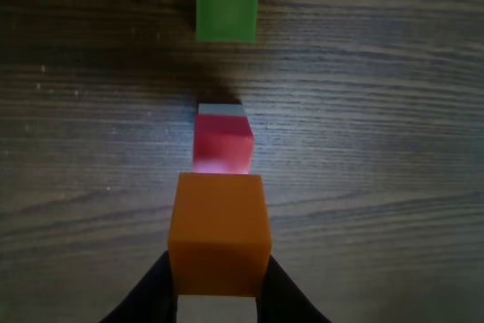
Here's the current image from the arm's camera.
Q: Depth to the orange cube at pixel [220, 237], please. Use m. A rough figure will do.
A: roughly 0.07 m
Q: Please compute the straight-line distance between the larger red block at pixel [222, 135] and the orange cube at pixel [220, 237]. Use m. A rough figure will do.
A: roughly 0.06 m
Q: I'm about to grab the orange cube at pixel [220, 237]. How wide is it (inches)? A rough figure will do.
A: roughly 1 in
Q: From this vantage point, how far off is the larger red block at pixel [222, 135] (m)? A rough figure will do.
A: roughly 0.12 m
